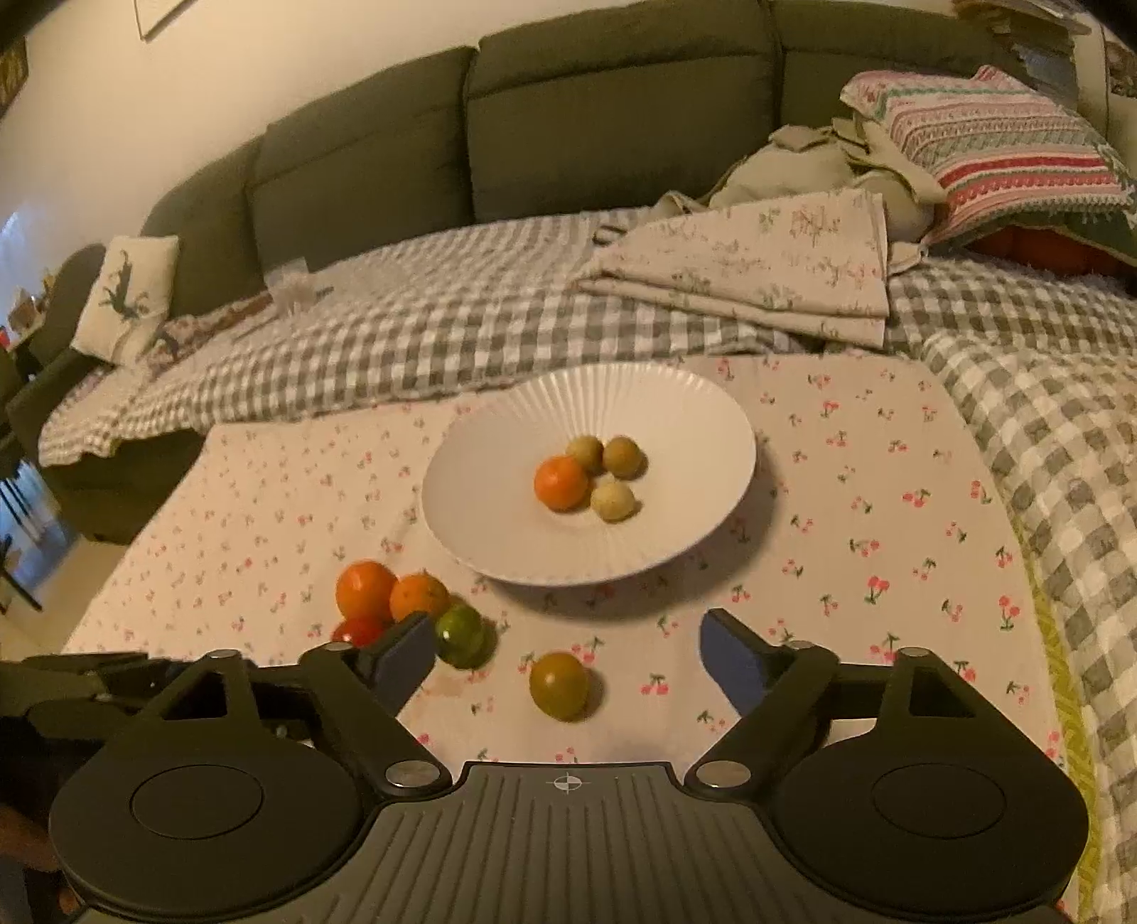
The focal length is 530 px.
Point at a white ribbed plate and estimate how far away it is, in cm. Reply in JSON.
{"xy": [498, 455], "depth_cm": 37.8}
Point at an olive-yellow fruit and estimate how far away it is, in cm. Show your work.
Position in the image: (558, 684)
Edge pixels: (529, 686), (589, 686)
Span in the image = 589 − 529 = 60 px
Actual span ≈ 2.8 cm
Depth = focal length × actual span / span in the image = 530 × 2.8 / 60 = 24.7 cm
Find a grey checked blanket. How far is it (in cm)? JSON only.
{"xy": [427, 328], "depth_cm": 52.0}
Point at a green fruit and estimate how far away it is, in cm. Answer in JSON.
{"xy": [462, 635], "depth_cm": 27.1}
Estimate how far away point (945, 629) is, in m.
0.210
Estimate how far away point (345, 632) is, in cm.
27.3
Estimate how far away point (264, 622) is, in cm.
33.0
